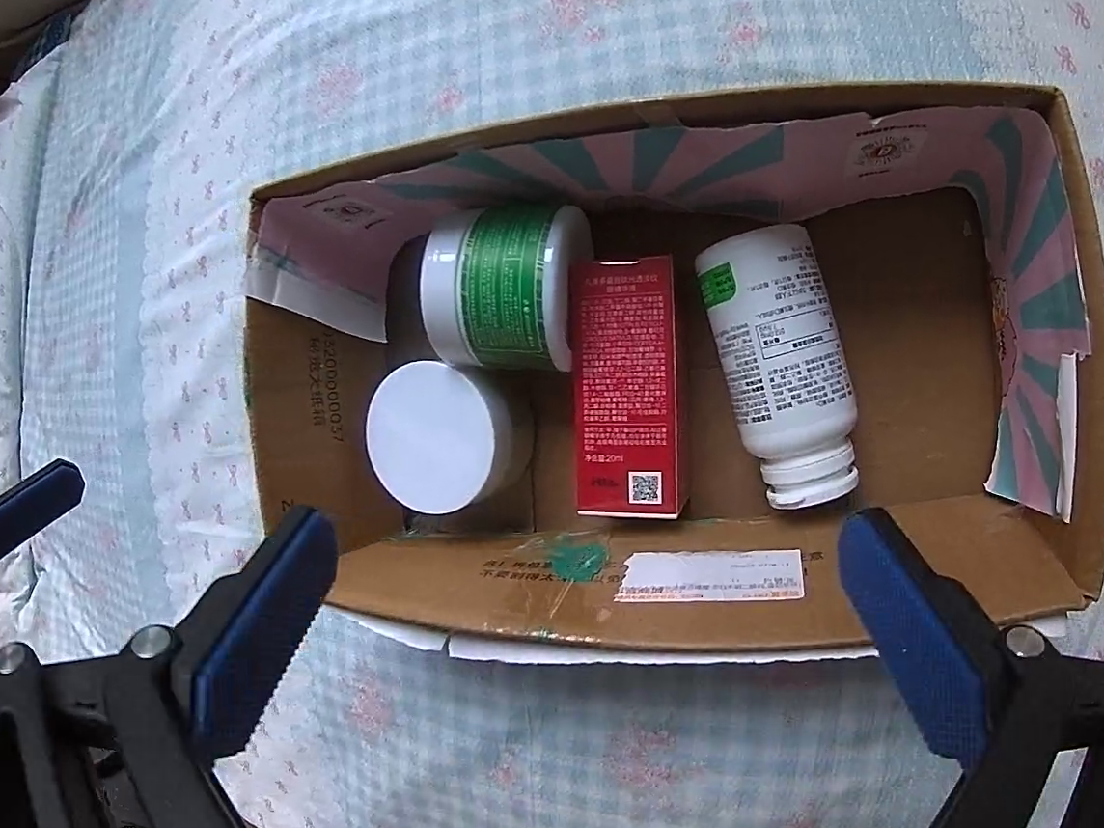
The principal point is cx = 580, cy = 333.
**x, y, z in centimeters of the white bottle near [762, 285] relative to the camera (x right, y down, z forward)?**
(6.5, -2.3, 20.9)

